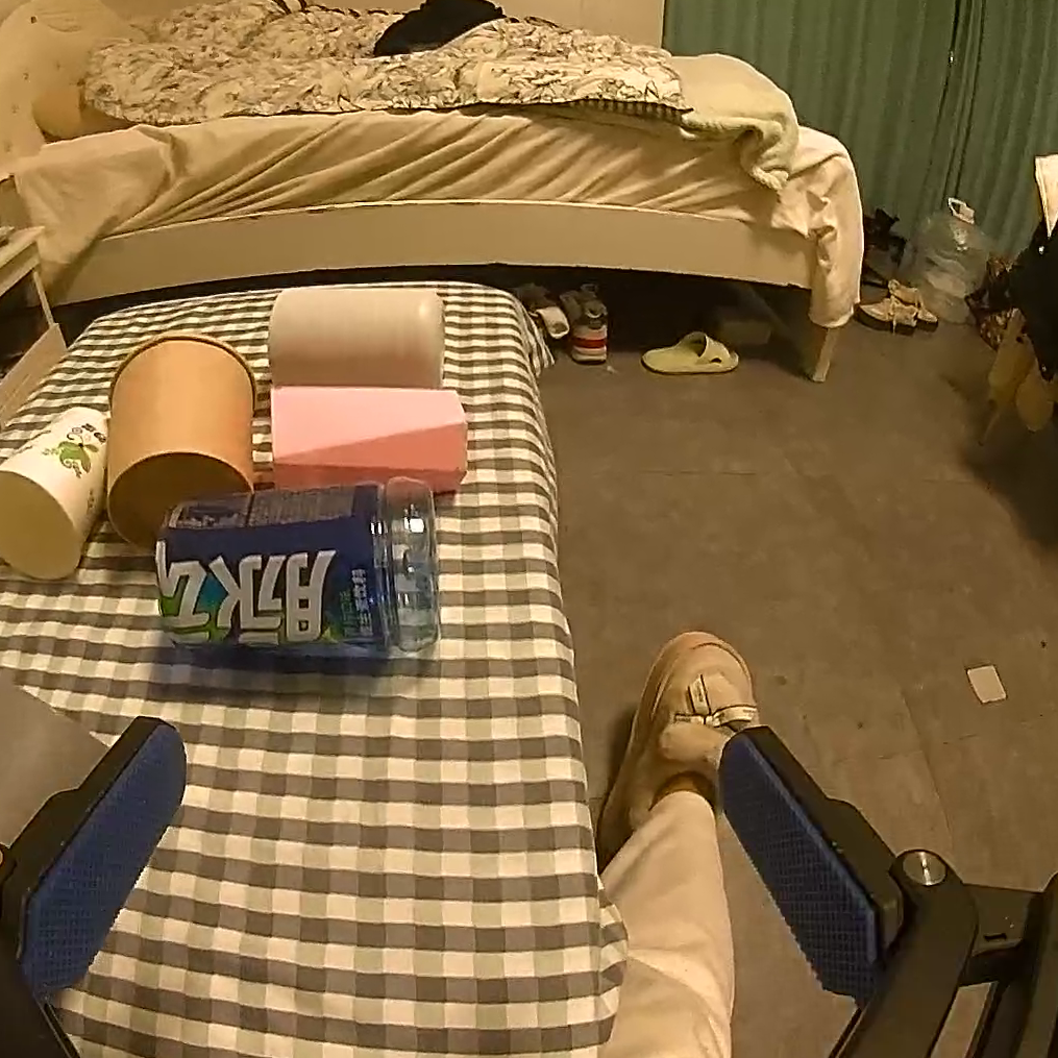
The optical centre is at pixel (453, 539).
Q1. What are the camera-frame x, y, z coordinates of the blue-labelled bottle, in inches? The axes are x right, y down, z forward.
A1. (-1.8, 0.5, 9.0)

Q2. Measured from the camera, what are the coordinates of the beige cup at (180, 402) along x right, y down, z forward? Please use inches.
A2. (-5.1, -2.5, 11.0)

